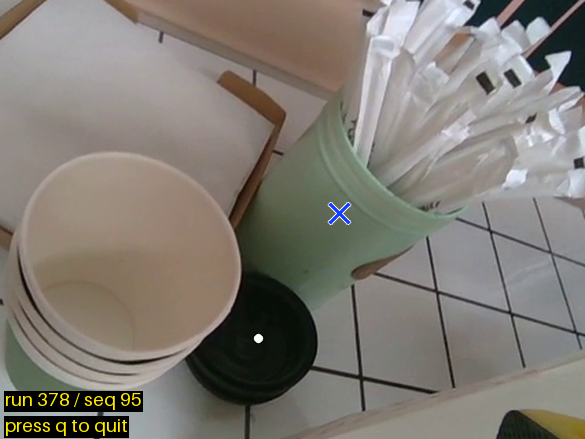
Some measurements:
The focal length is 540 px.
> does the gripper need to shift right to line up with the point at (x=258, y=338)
yes
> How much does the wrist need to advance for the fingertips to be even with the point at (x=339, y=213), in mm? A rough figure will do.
227 millimetres
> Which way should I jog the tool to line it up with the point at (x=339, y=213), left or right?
right
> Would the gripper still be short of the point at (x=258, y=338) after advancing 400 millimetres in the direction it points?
no
